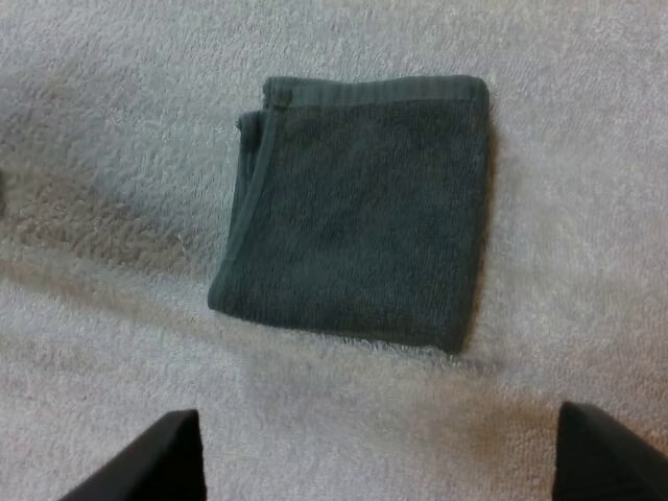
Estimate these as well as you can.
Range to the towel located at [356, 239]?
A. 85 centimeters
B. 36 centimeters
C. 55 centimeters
B. 36 centimeters
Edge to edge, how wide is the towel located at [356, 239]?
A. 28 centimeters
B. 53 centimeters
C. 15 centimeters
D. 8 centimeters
C. 15 centimeters
